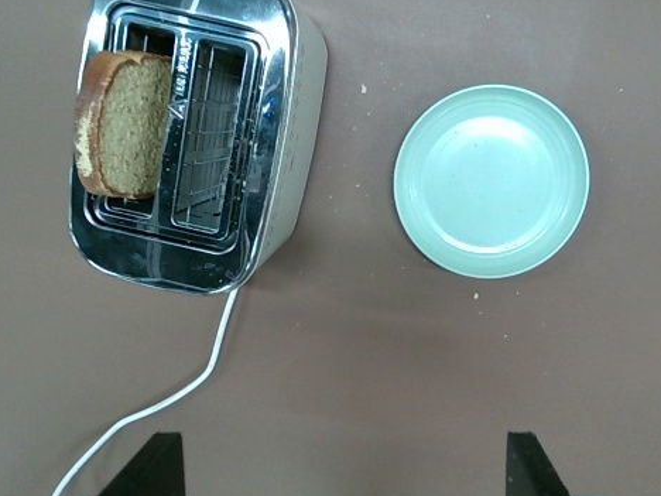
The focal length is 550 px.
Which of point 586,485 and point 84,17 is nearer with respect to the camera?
point 84,17

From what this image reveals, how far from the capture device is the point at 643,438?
2.000ft

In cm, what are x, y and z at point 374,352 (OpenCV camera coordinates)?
(5.2, 11.9, 62.5)

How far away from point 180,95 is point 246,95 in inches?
1.91

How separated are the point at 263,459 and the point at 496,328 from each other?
1.054 feet

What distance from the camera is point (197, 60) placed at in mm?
397

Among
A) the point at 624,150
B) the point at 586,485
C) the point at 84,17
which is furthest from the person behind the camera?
the point at 586,485

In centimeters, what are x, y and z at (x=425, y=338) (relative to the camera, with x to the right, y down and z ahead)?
(10.8, 10.2, 61.4)

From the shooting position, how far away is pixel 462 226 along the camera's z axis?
1.874 feet

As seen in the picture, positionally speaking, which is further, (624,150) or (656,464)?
(656,464)

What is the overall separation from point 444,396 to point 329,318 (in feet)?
0.527

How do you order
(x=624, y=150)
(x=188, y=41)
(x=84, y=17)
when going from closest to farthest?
(x=188, y=41) → (x=624, y=150) → (x=84, y=17)

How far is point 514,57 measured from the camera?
0.535 metres

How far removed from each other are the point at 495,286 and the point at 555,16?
0.286 metres

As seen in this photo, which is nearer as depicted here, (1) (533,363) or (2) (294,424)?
(1) (533,363)

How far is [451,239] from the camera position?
0.575 metres

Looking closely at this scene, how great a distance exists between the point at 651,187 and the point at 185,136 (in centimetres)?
46.5

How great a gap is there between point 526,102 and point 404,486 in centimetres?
46.6

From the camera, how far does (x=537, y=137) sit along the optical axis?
0.539 meters

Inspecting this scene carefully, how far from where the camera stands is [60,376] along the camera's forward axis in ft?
2.233

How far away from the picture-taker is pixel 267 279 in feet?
2.036

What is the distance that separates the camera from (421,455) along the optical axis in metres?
0.648

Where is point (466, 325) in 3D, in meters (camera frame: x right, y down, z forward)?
(0.153, 0.087, 0.604)
